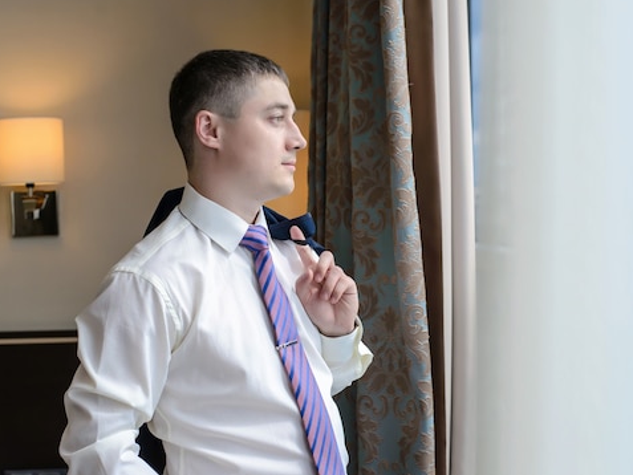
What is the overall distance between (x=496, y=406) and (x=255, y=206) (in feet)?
2.40

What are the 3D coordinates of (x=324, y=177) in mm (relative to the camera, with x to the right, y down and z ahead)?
(21, -161, 2694)

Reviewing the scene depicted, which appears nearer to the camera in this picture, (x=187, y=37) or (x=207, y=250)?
(x=207, y=250)

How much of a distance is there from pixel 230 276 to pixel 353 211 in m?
0.86

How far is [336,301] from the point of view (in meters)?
1.65

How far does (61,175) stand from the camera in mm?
3328

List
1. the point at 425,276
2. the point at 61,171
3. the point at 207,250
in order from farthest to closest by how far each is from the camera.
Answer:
the point at 61,171 → the point at 425,276 → the point at 207,250

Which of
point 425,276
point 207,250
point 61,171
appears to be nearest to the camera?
point 207,250

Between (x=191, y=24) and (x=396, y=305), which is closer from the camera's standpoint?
(x=396, y=305)

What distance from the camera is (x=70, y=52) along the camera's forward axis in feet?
11.4

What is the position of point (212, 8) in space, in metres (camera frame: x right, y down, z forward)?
(-0.36, -0.79, 3.51)

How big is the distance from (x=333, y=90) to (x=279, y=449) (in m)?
1.30

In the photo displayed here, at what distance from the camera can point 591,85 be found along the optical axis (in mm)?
1671

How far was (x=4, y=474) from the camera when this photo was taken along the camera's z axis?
10.9 feet

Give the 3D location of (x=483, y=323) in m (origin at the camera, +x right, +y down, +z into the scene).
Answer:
(0.35, 0.18, 2.09)

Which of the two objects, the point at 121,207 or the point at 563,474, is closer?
the point at 563,474

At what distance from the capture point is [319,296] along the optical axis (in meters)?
1.66

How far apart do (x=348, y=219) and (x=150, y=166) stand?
3.80 feet

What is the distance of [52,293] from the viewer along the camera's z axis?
3.47 m

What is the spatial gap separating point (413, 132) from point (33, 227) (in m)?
1.69

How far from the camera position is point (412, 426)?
2208 mm

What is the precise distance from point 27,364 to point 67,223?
0.50 meters

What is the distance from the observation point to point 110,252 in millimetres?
3491
